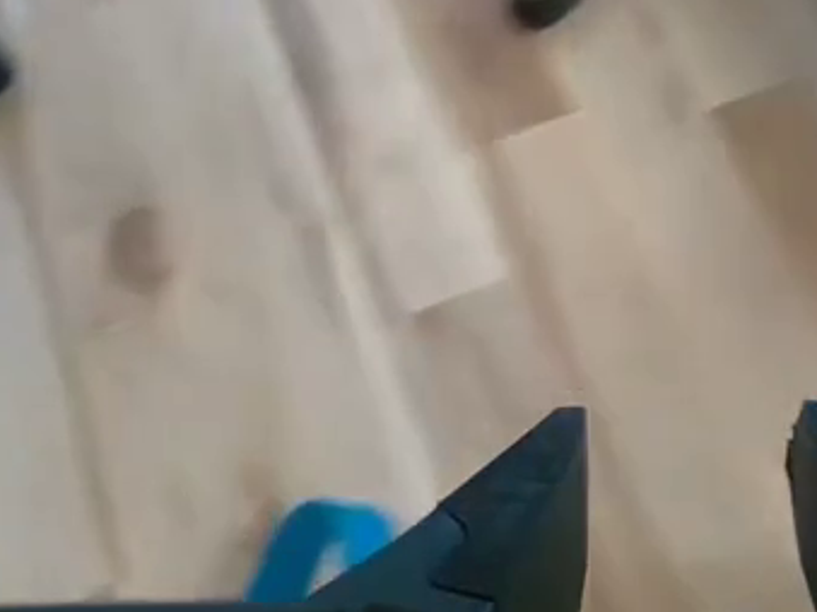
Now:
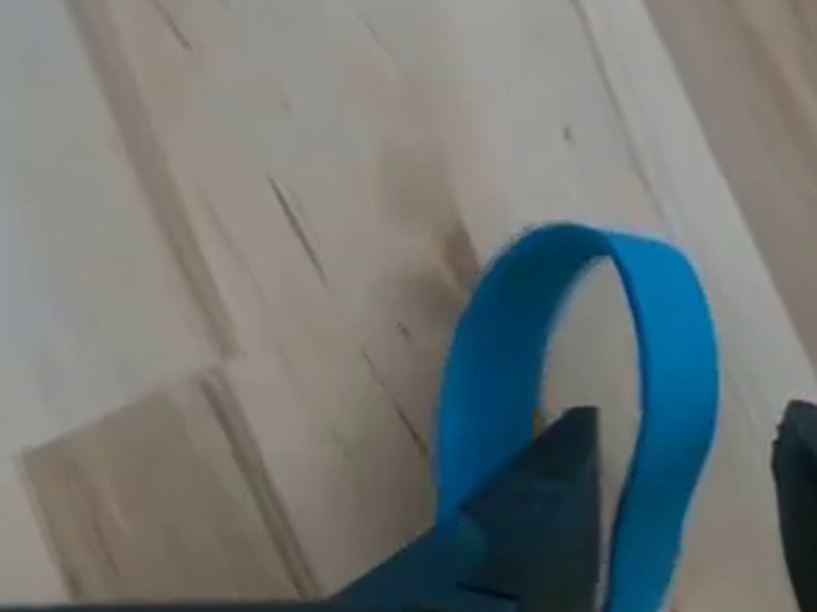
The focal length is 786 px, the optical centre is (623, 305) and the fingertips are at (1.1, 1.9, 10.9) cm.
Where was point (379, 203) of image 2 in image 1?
[229, 480]
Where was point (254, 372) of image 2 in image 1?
[135, 585]
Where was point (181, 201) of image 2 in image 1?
[106, 478]
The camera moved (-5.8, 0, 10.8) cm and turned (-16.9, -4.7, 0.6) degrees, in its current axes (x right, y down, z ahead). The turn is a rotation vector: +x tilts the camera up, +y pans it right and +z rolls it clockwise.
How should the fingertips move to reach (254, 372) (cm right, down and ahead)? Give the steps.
In image 1: (135, 585)
Lens distortion: too large to triangulate
Depth: about 13.5 cm
Right of the camera = (x - centre x) * depth / focal length = (254 - 623) * 13.5 / 786 = -6.3 cm
Down from the camera = (y - centre y) * depth / focal length = (372 - 305) * 13.5 / 786 = 1.2 cm
Offset = (right, down, depth) - fingertips = (-6.3, 1.2, 13.5) - (1.1, 1.9, 10.9) = (-7.4, -0.7, 2.6) cm
Would the fingertips close on that exact spot? no
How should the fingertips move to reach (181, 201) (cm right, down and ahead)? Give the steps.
In image 1: (106, 478)
Lens distortion: too large to triangulate
Depth: about 13.7 cm
Right of the camera = (x - centre x) * depth / focal length = (181 - 623) * 13.7 / 786 = -7.7 cm
Down from the camera = (y - centre y) * depth / focal length = (201 - 305) * 13.7 / 786 = -1.8 cm
Offset = (right, down, depth) - fingertips = (-7.7, -1.8, 13.7) - (1.1, 1.9, 10.9) = (-8.8, -3.7, 2.8) cm
Would the fingertips close on that exact spot? no
